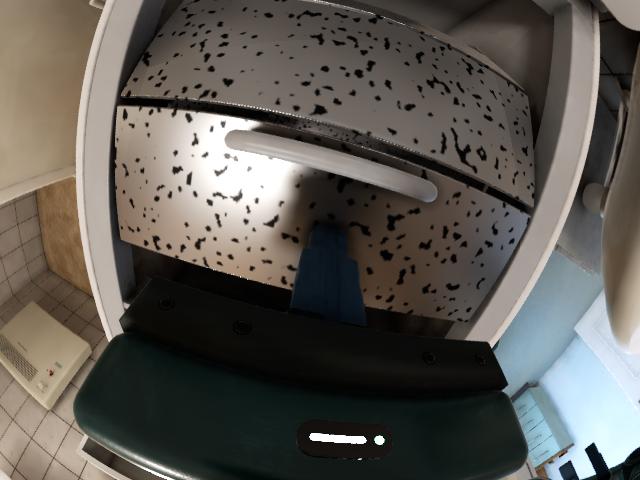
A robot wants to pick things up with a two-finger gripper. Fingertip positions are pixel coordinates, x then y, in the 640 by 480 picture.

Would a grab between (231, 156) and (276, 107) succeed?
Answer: Yes

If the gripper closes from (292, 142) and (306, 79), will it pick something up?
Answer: No

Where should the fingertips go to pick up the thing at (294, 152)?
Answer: [[326, 185], [343, 125]]

